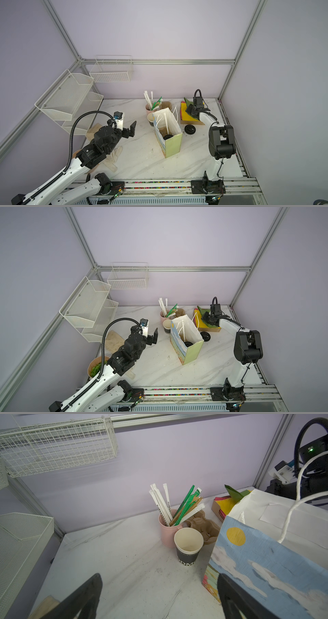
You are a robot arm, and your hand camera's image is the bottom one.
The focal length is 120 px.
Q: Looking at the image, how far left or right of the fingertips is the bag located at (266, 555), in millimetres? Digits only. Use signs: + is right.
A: +150
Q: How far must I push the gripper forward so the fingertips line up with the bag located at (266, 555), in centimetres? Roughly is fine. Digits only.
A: 6
